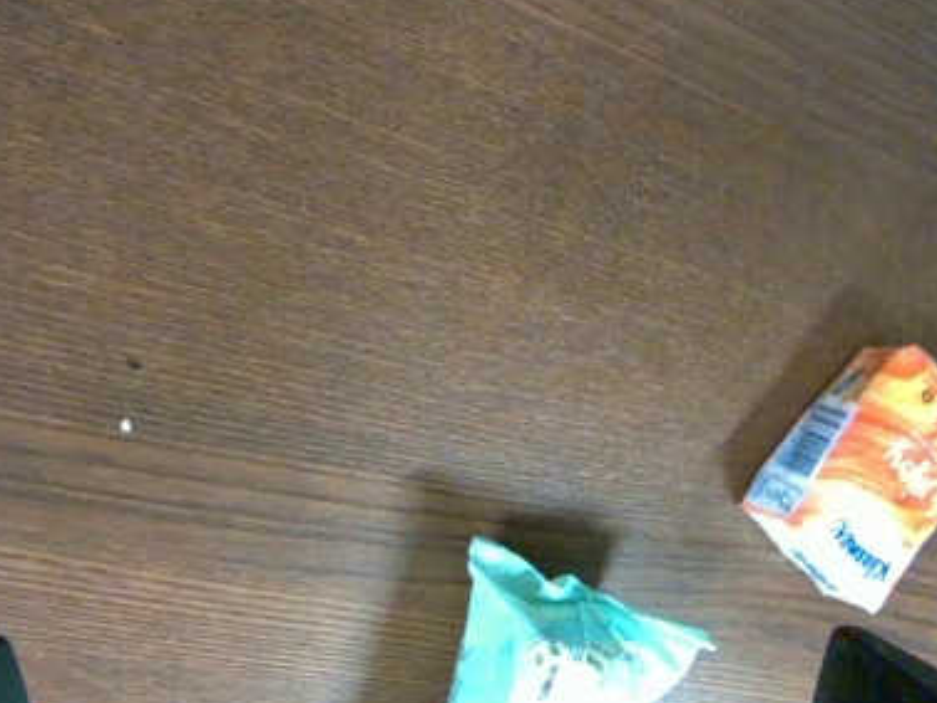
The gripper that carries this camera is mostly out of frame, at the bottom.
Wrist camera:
L/R offset from the gripper to the packet near <858, 483>	right by 138 mm
depth to the packet near <858, 483>	256 mm
